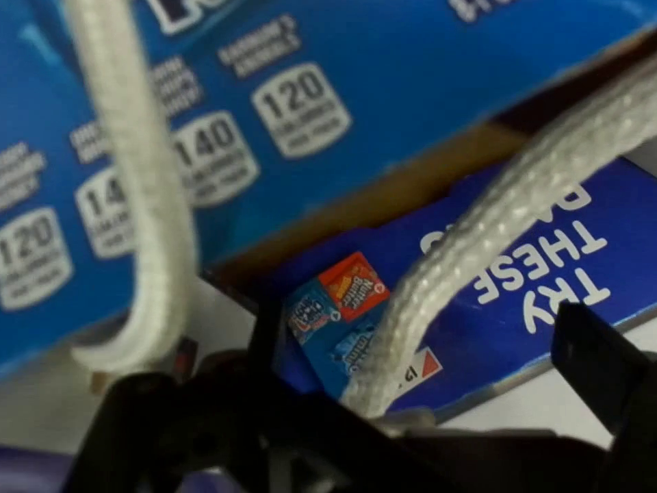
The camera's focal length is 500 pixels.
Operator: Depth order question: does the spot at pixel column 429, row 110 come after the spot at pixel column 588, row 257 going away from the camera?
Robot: No.
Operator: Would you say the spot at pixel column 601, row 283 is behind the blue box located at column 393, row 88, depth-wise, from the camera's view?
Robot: Yes.
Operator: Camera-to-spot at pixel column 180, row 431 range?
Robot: Roughly 10.8 cm.
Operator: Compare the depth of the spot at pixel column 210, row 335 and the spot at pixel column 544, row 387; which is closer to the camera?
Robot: The spot at pixel column 210, row 335, it seems.
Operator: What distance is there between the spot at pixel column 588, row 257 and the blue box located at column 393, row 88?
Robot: The distance is about 18.0 cm.
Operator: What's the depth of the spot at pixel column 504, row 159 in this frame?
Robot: 24.9 cm from the camera.
